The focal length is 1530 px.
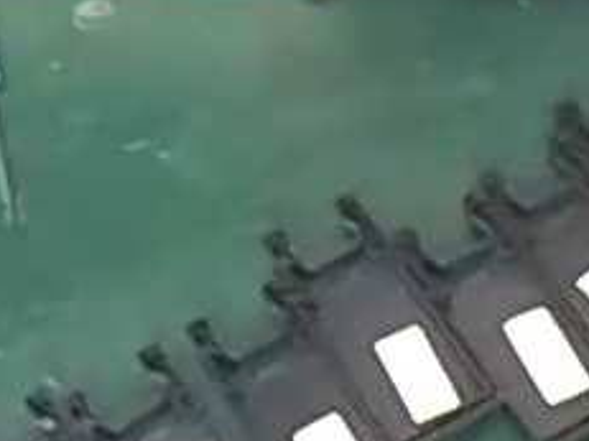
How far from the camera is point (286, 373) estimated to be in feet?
1.699

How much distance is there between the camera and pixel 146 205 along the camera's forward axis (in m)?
0.574

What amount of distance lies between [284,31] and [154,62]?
0.174 ft

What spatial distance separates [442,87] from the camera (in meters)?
0.593

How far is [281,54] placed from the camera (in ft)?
2.021

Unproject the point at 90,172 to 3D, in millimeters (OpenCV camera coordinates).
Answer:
(-76, -18, 588)

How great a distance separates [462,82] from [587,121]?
0.056 meters

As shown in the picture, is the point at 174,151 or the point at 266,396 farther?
the point at 174,151

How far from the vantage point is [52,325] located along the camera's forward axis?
0.553m

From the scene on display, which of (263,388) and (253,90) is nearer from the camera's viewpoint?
(263,388)

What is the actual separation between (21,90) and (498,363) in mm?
227

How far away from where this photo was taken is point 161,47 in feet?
2.045

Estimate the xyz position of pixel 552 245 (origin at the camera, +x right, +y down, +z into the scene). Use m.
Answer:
(0.091, 0.009, 0.534)

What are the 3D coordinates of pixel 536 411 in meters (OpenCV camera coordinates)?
(0.079, 0.062, 0.493)

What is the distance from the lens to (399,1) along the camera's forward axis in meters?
0.618

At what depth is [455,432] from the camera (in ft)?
1.619

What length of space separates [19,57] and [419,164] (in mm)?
171

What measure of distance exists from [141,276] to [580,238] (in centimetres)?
15.8

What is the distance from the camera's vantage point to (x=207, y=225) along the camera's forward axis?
0.566 metres

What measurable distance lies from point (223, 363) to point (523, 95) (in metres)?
0.158

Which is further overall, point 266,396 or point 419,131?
point 419,131
